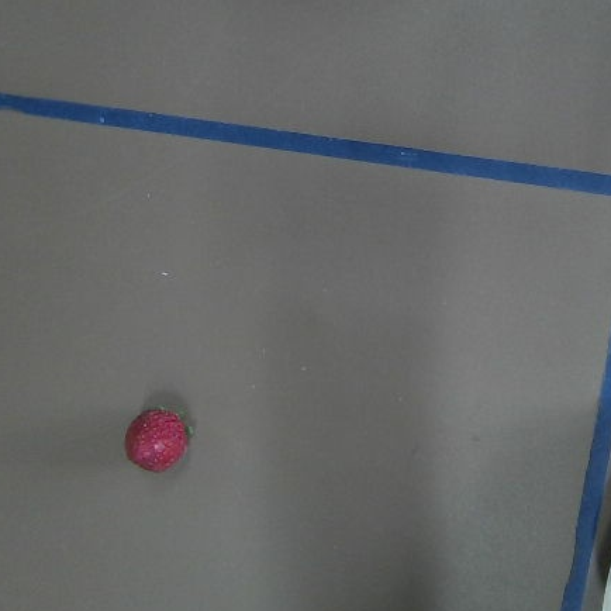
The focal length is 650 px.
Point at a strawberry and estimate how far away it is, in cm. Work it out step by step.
Pixel: (156, 438)
Endpoints: (146, 469), (166, 410)
Apparent size = √((166 - 146)² + (469 - 410)²) = 62 px
True size ≈ 3.1 cm
Depth = focal length · true size / apparent size = 650 · 3.1 / 62 = 32.5 cm
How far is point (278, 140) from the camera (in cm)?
33.9
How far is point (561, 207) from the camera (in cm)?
32.4
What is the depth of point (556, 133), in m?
0.322
